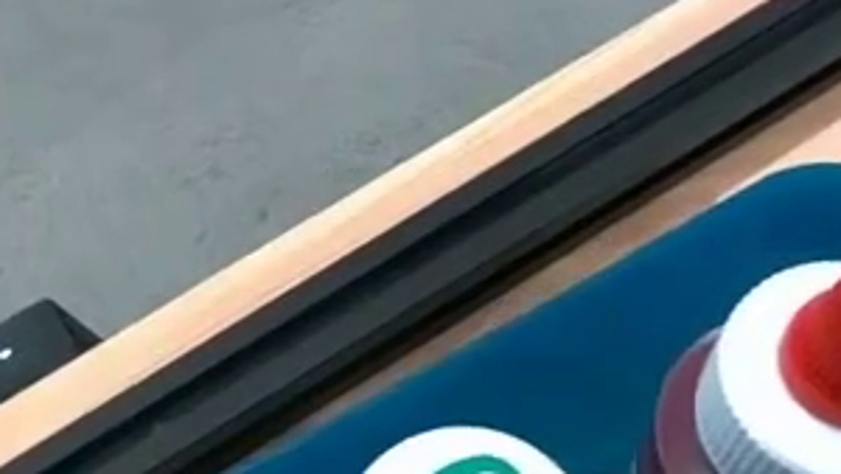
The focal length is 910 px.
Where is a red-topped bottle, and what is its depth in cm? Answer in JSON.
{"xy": [828, 399], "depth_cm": 8.8}
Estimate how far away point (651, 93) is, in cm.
20.3
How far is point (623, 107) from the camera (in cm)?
20.2
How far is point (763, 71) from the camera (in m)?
0.207
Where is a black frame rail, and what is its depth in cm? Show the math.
Location: (225, 399)
Edges: (403, 224), (457, 313)
Size in pixels = √((457 - 403)² + (313 - 224)²) = 104 px
Physical size ≈ 2.2 cm
Distance = focal length · physical size / size in pixels = 910 · 2.2 / 104 = 19.3 cm
